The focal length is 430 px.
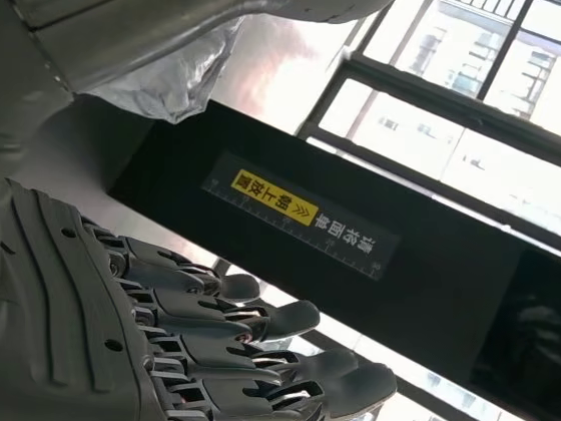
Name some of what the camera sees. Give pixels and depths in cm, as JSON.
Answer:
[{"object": "black column", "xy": [378, 278], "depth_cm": 40.3}]

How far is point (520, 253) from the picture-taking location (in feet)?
1.299

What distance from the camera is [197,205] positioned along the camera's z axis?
17.24 inches

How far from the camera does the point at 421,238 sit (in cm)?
41.0

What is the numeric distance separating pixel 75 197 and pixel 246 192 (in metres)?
0.162

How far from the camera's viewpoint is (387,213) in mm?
420

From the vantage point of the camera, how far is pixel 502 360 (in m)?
0.374

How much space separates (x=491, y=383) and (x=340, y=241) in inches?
7.34

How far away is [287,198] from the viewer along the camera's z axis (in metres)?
0.430

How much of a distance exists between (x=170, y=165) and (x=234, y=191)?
7.4cm

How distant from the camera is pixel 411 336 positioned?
387 mm

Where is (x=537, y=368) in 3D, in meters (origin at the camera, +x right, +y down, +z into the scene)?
(0.231, 0.142, 0.370)

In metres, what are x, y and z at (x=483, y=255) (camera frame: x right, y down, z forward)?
(0.193, 0.042, 0.399)

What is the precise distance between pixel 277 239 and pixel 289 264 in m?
0.027

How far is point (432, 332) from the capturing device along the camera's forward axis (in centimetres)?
38.6
